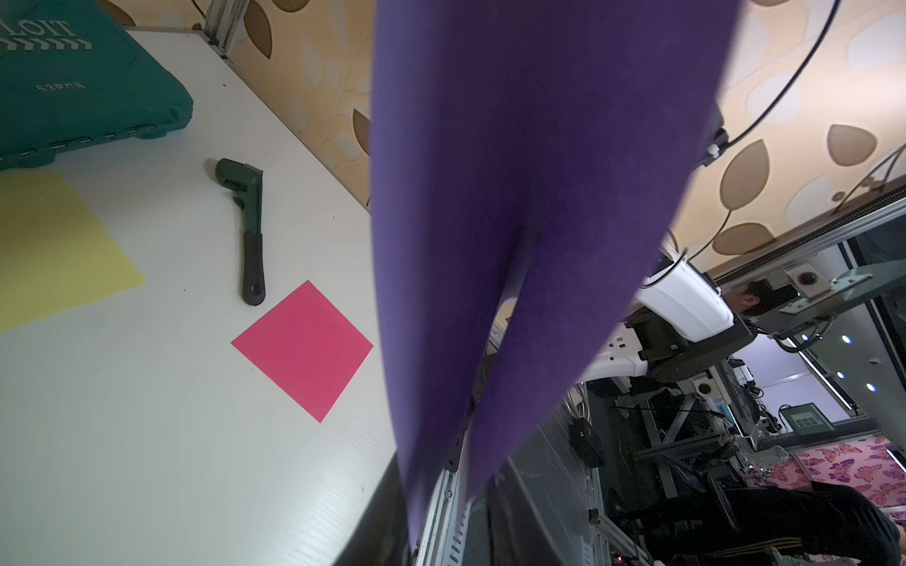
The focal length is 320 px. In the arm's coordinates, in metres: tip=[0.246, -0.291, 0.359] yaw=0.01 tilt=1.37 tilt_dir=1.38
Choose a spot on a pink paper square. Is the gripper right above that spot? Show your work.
Pink paper square: at (303, 350)
Where the gripper would land: below the picture
Offset right in the picture ≈ 0.028 m
Offset up in the picture ≈ 0.227 m
Picture right, in the arm's axes = (cos(yaw), sin(yaw)) = (cos(0.01), sin(0.01)) = (1.000, 0.010)
Picture up, in the arm's axes = (-sin(yaw), cos(yaw)) = (-0.010, 1.000)
Move = offset right * picture right + offset up * picture up = 0.028 * (1.000, 0.010) + 0.227 * (-0.010, 1.000) = (0.026, 0.227) m
Goal = tip + move = (0.246, -0.291) + (0.026, 0.227) = (0.272, -0.064) m
Distance to move = sqrt(0.026^2 + 0.227^2) = 0.228 m
Lined up (within 0.02 m)? 0.228 >= 0.02, so no
